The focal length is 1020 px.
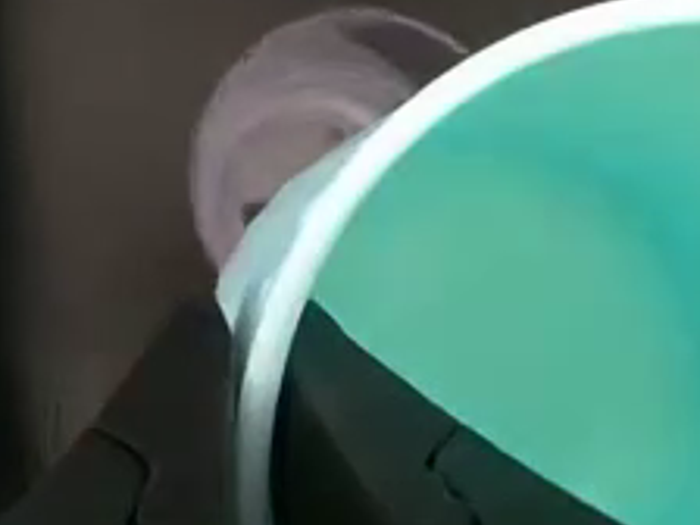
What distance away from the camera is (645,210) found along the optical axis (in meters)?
0.141

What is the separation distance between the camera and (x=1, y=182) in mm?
293

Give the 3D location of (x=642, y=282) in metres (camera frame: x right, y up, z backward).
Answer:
(0.039, -0.002, -0.148)

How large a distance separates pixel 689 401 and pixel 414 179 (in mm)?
49

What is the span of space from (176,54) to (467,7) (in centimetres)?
9.0

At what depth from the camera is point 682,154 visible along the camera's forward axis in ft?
0.419

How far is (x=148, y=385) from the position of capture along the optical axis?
82 mm

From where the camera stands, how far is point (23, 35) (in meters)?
0.295

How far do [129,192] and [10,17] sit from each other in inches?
2.60

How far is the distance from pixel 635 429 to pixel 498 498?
0.288 ft

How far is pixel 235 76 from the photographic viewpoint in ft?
1.002

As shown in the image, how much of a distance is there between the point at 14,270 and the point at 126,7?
8.8 cm

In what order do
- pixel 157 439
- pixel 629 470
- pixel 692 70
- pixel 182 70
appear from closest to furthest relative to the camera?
pixel 157 439 < pixel 692 70 < pixel 629 470 < pixel 182 70

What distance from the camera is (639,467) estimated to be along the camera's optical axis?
151 millimetres

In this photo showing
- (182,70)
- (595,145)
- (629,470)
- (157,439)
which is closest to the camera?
(157,439)

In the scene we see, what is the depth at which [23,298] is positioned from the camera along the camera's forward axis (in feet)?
0.963

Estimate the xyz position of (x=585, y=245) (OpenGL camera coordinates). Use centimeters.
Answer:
(3.1, 0.3, -14.6)

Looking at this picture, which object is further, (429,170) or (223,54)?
(223,54)

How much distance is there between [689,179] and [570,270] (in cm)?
2.1

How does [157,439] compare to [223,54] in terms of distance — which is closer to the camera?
[157,439]

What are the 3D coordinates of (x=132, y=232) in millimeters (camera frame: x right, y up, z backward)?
(-66, 9, -299)

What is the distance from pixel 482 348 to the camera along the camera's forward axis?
0.481 feet

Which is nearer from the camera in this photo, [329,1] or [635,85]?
[635,85]
